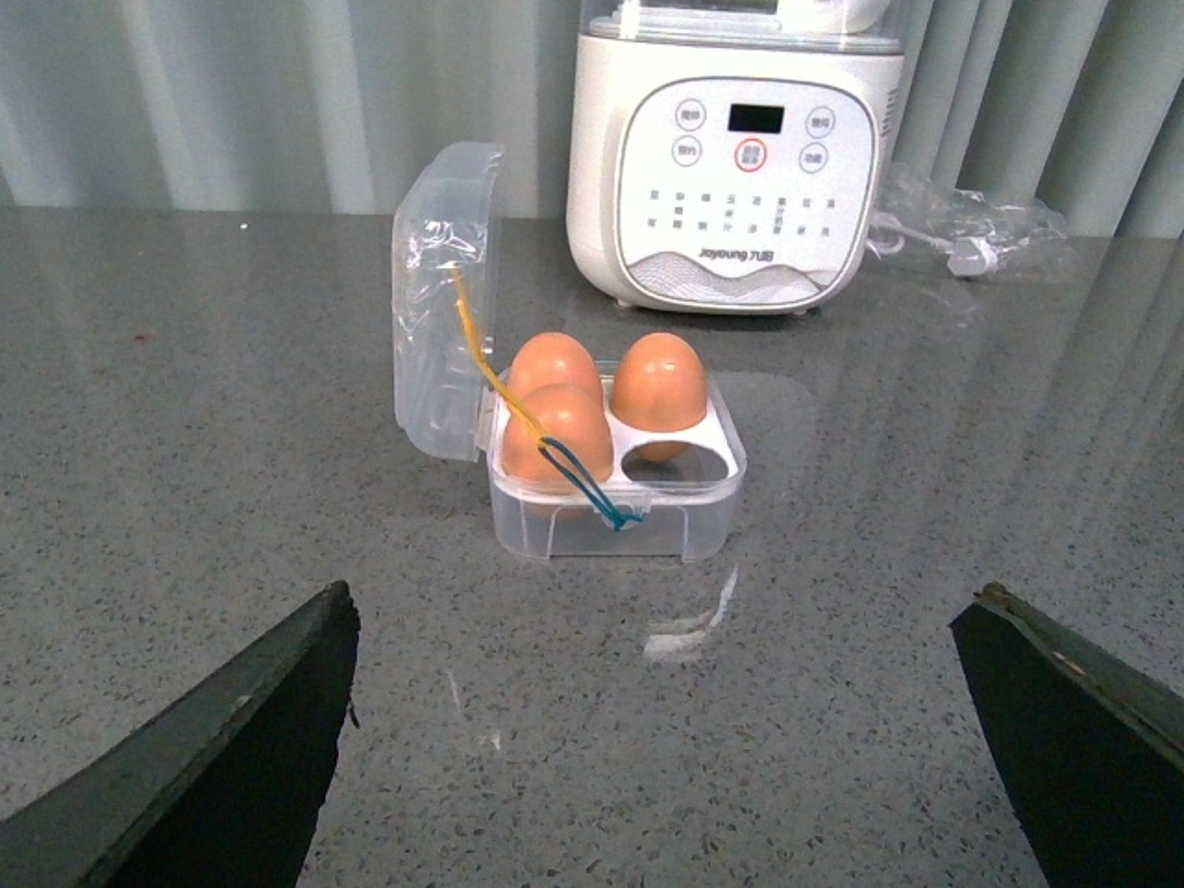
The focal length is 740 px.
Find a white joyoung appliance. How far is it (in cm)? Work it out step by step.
Position in the image: (729, 124)
Edges: (572, 143), (881, 160)
Apparent span = sqrt((881 - 572)**2 + (160 - 143)**2) = 309 px
True span ~ 18.9 cm
Depth = focal length * true span / apparent span = 740 * 18.9 / 309 = 45.3 cm
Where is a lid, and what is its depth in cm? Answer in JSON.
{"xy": [446, 221], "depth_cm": 22.1}
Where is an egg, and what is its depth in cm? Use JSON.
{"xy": [659, 383], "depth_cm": 30.9}
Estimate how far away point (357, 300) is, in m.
0.515
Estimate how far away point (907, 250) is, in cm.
63.9
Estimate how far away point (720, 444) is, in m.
0.307
